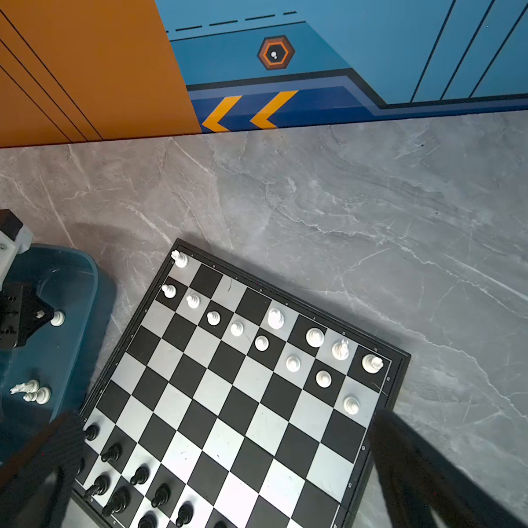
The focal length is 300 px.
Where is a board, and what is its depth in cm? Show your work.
Position in the image: (251, 441)
Endpoints: (106, 365), (361, 492)
Apparent size = sqrt((361 - 106)^2 + (492 - 365)^2) = 285 px
Real size: about 31.6 cm
Depth = focal length * real size / apparent size = 300 * 31.6 / 285 = 33.3 cm
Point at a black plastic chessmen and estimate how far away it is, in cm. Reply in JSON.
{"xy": [142, 474], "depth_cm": 33.1}
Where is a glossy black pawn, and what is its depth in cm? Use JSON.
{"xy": [186, 510], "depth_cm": 31.6}
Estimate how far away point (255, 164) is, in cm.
46.5
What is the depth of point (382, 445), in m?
0.087
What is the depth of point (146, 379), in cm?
37.2
